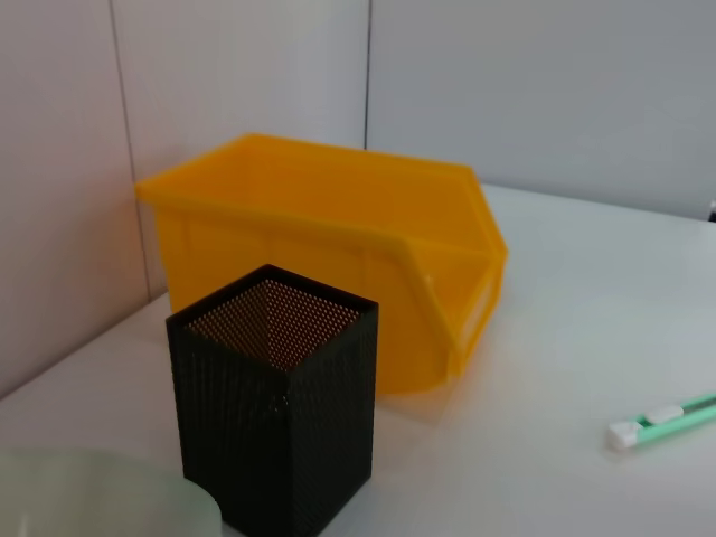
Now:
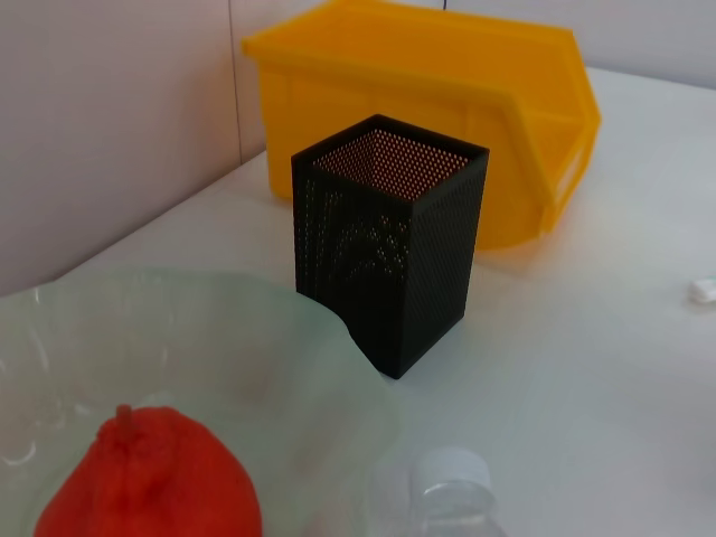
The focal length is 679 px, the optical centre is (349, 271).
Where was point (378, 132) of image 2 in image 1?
[270, 282]
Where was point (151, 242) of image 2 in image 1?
[32, 400]
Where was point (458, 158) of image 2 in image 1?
[349, 311]
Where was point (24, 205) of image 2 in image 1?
out of view
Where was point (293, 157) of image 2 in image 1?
[170, 318]
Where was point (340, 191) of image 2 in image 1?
[216, 358]
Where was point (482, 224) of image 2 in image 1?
[390, 368]
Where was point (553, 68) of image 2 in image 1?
[456, 204]
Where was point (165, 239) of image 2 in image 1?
[48, 396]
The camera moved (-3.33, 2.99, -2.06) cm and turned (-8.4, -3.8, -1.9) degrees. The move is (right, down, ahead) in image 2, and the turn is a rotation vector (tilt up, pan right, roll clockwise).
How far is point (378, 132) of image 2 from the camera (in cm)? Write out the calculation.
Same point in image 1: (270, 282)
Lens distortion: small
Without the rotation = (270, 282) rotated by (8.4, 3.8, 1.9) degrees = (316, 180)
Shift in x = 316 - 378 = -62 px
Pixels from centre = 316 - 349 = -33 px
Depth = (focal length · move right - pixels from centre · move ahead) / shift = (679 · (-3.33) - (-33) · (-2.06)) / (-62) = (-2261.07 - 67.98) / (-62) = -2329.05 / (-62) = 37.6 cm
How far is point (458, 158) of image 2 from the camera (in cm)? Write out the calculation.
Same point in image 1: (349, 311)
Lens distortion: small
Without the rotation = (349, 311) rotated by (8.4, 3.8, 1.9) degrees = (395, 212)
Shift in x = 395 - 458 = -63 px
Pixels from centre = 395 - 349 = 46 px
Depth = (focal length · move right - pixels from centre · move ahead) / shift = (679 · (-3.33) - 46 · (-2.06)) / (-63) = (-2261.07 - (-94.76)) / (-63) = -2166.31 / (-63) = 34.4 cm
